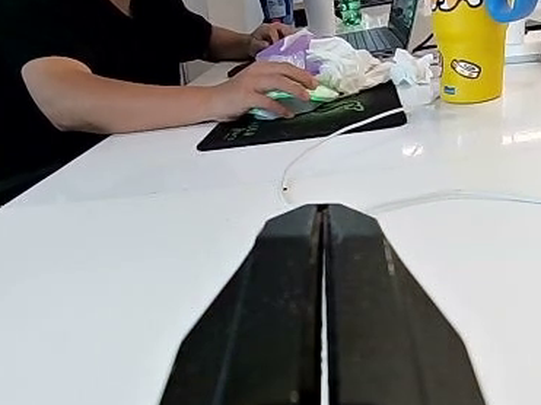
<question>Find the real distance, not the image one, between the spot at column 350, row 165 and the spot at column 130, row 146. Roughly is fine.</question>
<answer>0.33 meters</answer>
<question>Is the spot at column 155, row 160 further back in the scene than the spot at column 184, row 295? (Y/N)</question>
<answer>Y</answer>
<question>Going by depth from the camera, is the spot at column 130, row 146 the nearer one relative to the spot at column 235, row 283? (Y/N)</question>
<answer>N</answer>
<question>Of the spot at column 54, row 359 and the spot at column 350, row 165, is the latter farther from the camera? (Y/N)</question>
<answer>Y</answer>
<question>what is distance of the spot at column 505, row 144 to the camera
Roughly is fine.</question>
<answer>0.35 meters</answer>
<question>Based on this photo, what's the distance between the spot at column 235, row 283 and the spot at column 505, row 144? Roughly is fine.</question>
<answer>0.35 meters</answer>
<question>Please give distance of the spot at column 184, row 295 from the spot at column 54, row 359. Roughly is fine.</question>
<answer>0.07 meters</answer>
